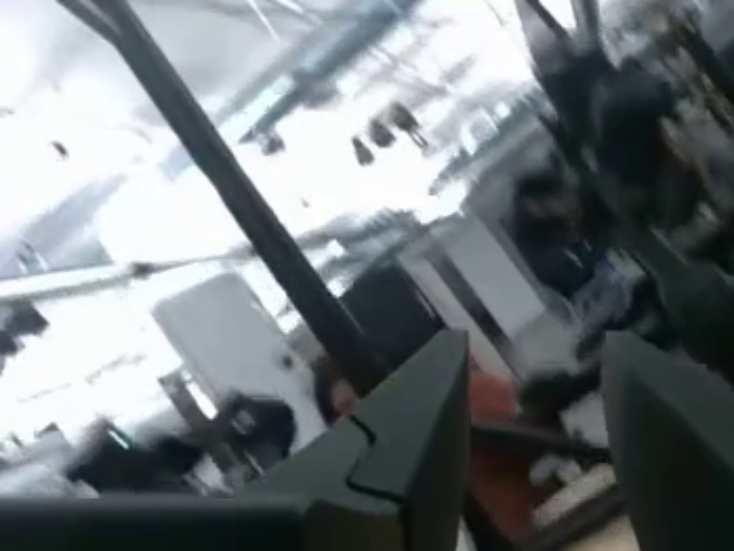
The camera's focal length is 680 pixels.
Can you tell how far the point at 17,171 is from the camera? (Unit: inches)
139.5
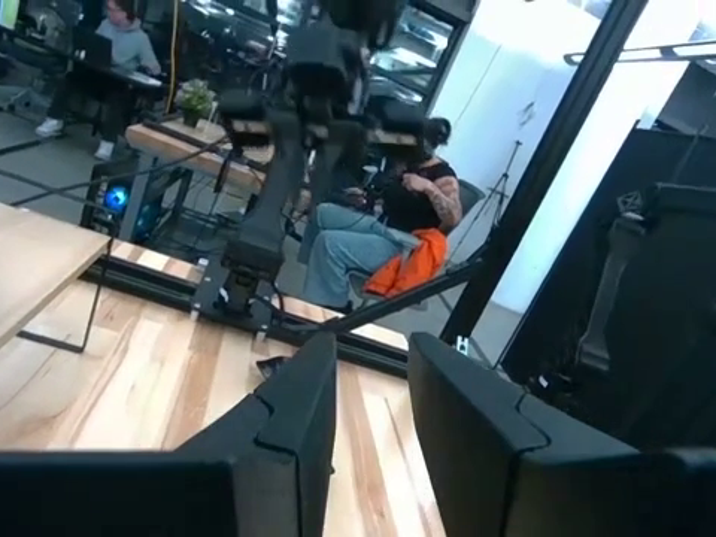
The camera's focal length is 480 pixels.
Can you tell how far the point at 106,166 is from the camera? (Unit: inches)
89.9
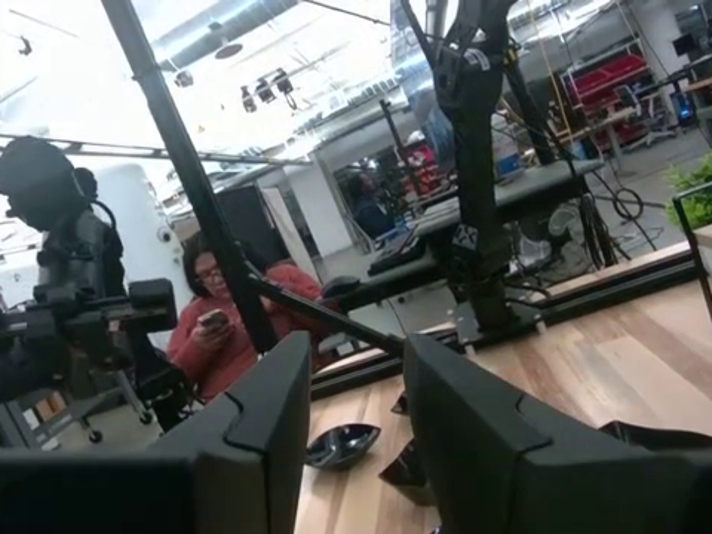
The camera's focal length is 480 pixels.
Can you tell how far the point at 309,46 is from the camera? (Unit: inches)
171.8
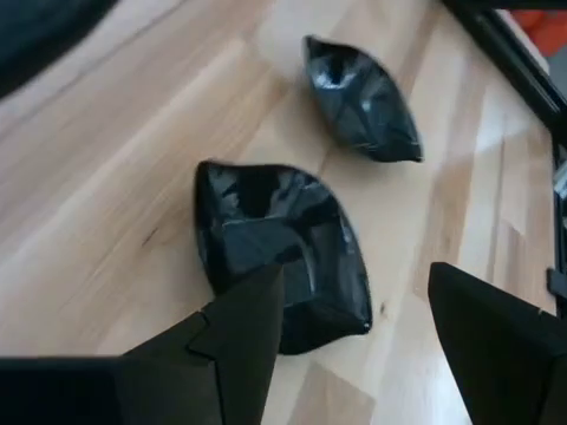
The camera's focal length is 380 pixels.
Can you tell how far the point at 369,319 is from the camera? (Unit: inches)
7.3
